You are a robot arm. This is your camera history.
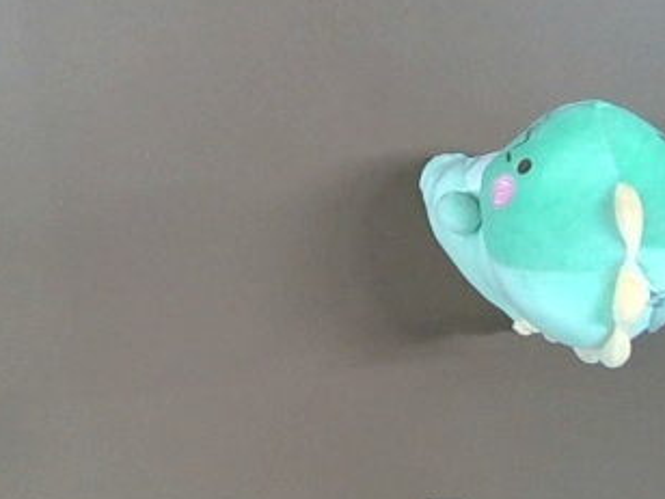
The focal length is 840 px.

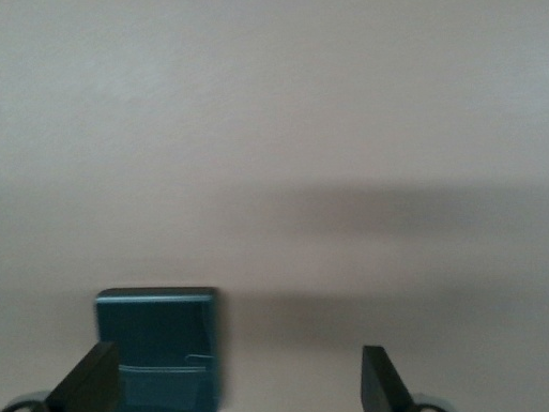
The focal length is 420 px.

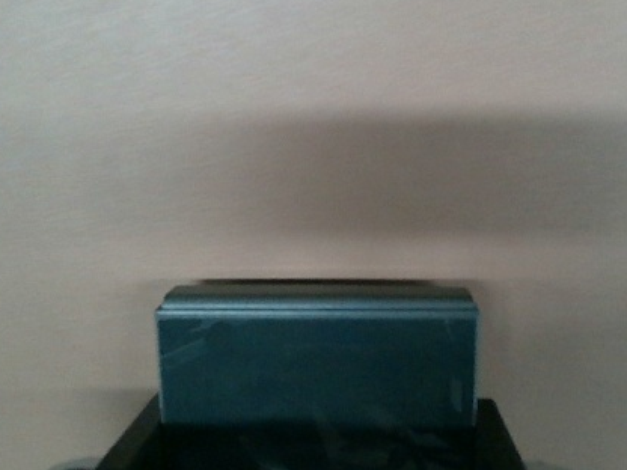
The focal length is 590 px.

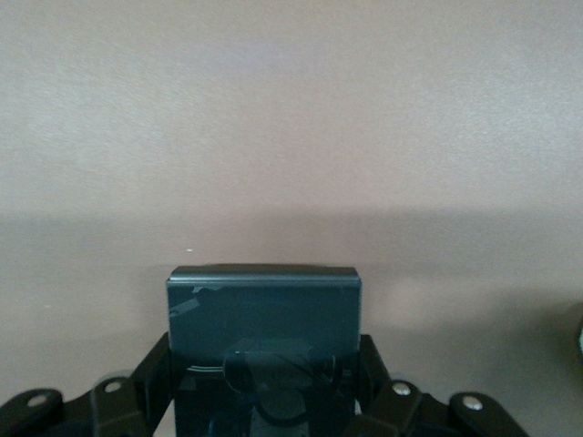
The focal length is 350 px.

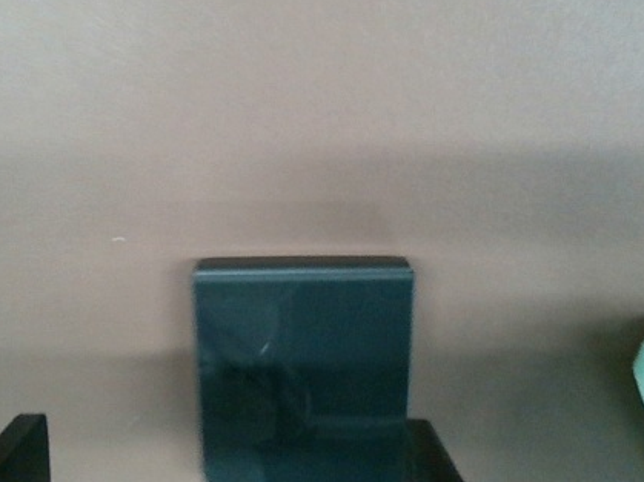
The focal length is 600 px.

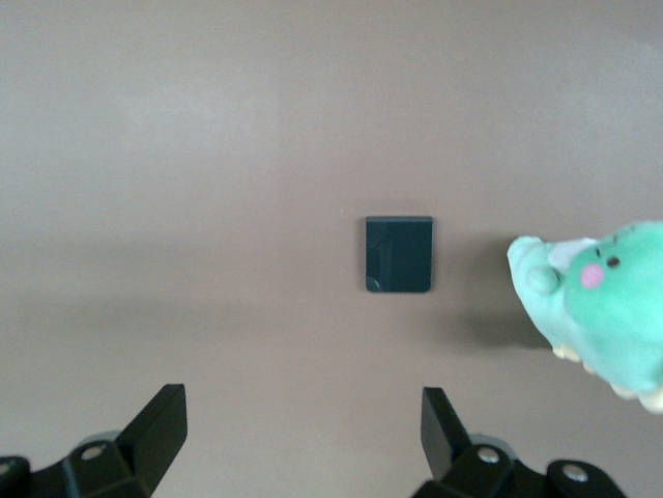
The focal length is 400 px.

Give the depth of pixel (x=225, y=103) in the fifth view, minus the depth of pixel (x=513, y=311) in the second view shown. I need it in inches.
-2.7 in

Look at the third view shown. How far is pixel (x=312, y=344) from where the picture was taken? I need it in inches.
~5.2 in

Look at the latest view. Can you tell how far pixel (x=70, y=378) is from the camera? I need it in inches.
~20.9 in

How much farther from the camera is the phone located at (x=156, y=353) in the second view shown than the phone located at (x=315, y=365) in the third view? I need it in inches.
4.7 in

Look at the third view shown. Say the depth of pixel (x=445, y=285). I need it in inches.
~5.8 in

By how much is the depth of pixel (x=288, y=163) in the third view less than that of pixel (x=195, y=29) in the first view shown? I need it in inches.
15.8 in

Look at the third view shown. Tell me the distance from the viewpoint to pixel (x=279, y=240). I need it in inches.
~5.8 in

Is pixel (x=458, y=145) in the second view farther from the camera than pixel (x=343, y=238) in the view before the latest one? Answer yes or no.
yes

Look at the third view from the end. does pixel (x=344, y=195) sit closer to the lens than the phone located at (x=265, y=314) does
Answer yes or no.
no

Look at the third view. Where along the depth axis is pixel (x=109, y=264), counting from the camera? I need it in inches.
~6.0 in

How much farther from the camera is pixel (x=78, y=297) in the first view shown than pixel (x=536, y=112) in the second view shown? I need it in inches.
13.2 in

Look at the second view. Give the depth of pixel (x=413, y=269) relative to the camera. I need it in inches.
~10.1 in

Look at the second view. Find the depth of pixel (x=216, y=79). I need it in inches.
~9.5 in

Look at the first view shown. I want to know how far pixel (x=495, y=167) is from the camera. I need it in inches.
~17.4 in

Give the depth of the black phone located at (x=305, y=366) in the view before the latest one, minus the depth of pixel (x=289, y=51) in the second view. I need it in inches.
-1.3 in

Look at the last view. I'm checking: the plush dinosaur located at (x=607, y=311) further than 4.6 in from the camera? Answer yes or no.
yes

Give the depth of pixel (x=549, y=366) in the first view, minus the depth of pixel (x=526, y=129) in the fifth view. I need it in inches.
16.2 in

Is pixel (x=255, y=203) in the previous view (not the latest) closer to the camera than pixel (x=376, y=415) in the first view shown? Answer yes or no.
yes

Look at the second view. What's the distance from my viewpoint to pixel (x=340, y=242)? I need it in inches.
~10.0 in

